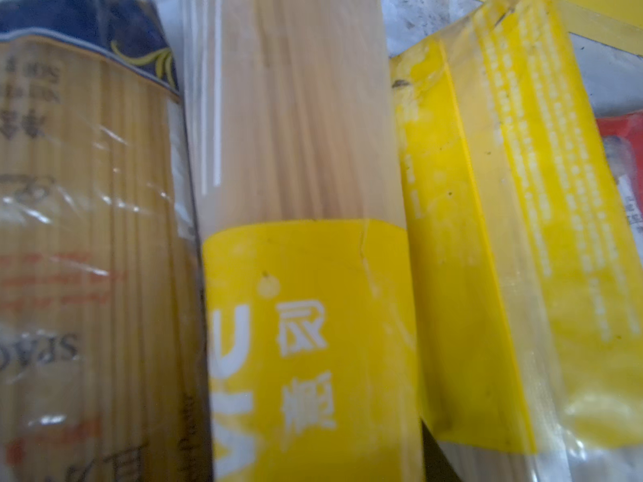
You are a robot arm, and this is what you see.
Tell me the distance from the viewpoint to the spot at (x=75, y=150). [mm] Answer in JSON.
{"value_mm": 81}

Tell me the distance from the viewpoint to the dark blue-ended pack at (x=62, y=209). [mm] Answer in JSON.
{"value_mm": 77}

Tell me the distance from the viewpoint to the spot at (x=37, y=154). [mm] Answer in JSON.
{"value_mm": 77}

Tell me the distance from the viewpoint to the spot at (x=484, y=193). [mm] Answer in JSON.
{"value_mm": 84}

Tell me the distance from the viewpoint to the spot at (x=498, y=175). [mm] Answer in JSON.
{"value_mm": 84}

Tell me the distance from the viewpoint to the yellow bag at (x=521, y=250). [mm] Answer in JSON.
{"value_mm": 78}

